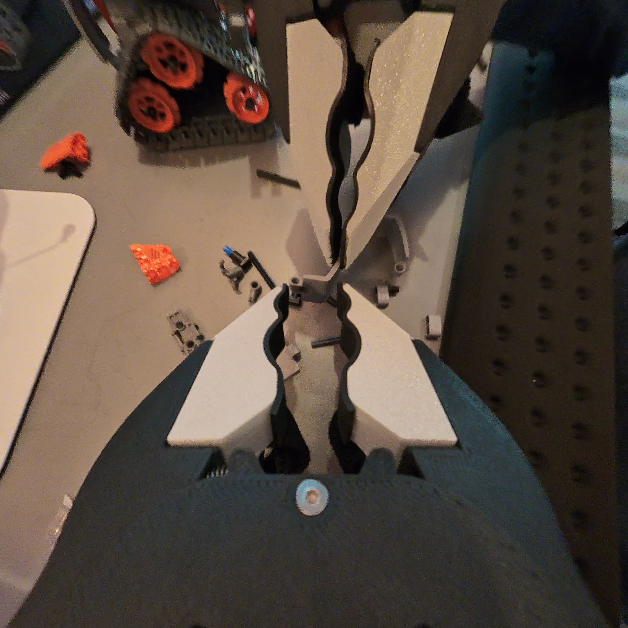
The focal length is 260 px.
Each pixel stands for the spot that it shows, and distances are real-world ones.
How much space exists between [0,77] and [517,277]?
1.510 feet

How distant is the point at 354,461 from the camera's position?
161 mm

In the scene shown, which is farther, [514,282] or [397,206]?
[397,206]

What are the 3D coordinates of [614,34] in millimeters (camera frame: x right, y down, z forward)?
(218, -202, 191)

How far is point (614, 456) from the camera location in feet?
0.47

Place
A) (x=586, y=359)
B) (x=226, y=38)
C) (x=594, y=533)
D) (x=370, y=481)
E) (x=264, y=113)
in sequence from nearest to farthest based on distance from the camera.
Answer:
(x=370, y=481) → (x=594, y=533) → (x=586, y=359) → (x=226, y=38) → (x=264, y=113)

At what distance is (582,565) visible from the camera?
0.13m

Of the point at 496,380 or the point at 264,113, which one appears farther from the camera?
the point at 264,113

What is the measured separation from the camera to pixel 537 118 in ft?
0.69

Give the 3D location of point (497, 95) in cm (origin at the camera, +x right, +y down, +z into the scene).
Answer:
(15.8, -18.8, 22.7)

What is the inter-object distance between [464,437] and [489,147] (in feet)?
0.80

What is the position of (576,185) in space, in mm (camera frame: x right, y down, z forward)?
(193, -94, 194)

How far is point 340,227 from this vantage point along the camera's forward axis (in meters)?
0.14

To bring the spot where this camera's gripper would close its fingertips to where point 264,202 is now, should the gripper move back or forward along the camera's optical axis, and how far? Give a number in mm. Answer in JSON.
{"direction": "forward", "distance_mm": 66}

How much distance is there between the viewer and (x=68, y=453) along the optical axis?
16.4 cm

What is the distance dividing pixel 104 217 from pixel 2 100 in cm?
16.8

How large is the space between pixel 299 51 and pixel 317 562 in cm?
16.2

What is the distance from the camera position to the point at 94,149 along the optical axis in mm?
235

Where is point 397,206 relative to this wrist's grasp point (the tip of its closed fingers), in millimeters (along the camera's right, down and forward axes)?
(68, -73, 63)

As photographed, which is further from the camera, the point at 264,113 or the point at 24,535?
the point at 264,113

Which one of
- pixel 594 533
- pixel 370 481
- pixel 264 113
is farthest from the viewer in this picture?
pixel 264 113

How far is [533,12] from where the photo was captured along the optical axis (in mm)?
176

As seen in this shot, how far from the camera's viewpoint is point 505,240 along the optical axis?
0.18 m

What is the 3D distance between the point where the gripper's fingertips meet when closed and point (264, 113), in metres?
0.18

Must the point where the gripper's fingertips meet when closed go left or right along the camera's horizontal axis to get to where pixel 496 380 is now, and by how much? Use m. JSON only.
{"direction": "right", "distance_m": 0.107}

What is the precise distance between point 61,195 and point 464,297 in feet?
1.06

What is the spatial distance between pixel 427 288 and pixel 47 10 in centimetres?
43.1
